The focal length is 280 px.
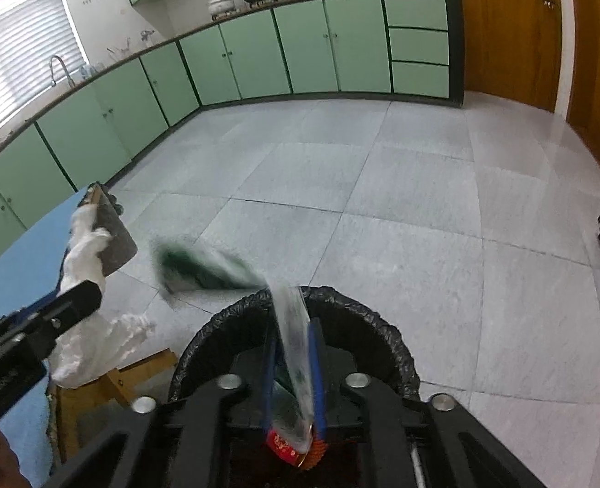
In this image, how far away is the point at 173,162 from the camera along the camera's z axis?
1623 millimetres

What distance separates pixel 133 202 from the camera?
54.94 inches

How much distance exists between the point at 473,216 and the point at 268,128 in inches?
50.15

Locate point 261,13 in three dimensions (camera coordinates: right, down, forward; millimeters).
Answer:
(-249, -1601, 1460)

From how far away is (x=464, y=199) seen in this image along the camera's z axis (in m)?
0.919

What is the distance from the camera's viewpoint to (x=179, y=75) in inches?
77.38

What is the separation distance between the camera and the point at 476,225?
0.825 m

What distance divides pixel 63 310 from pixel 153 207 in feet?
4.487

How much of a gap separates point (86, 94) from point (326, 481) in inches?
86.05

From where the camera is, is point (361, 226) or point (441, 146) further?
point (441, 146)

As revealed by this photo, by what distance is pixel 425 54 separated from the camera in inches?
51.60

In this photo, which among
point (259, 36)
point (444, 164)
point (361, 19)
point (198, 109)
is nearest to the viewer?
point (444, 164)

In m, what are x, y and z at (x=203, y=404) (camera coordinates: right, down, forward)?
(-0.026, 0.042, 0.063)

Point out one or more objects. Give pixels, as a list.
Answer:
- blurred green-and-white wrapper [204, 268]
- white paper [94, 351]
- red packet [285, 445]

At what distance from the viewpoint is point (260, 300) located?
41.2 centimetres

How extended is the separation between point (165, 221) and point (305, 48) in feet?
4.784

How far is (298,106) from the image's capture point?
1.835 metres

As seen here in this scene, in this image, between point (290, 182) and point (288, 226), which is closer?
point (288, 226)
